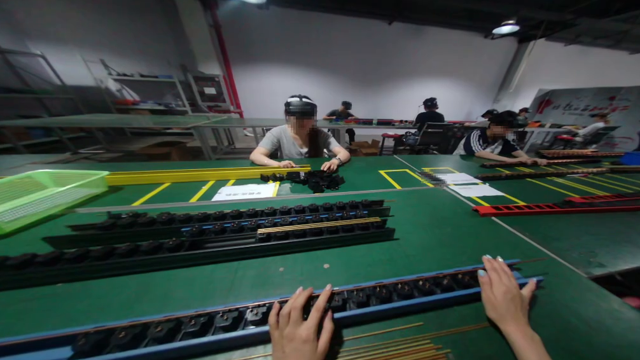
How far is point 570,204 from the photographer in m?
0.64

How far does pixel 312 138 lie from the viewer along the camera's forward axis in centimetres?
140.2

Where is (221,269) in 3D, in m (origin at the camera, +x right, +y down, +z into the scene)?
(-0.226, 0.285, 0.511)

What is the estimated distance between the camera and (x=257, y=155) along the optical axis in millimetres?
1314

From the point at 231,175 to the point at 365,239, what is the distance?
82.3cm

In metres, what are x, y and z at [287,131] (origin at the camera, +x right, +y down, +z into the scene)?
(-0.194, -0.407, 1.345)

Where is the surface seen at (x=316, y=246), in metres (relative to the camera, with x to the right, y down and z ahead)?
(-0.007, 0.224, 0.506)

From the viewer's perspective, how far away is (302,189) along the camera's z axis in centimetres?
91.6

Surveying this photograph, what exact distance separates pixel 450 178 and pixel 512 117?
1011 millimetres

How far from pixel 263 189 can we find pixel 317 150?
26.43 inches

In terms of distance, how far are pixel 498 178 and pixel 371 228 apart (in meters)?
0.99

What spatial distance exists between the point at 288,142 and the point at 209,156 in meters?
3.11

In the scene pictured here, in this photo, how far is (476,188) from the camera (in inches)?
33.38

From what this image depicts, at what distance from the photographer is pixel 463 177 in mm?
992

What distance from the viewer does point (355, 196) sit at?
0.78 m

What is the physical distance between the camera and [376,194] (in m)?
0.80

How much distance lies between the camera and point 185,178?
3.496 ft

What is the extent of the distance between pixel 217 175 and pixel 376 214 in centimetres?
83.7
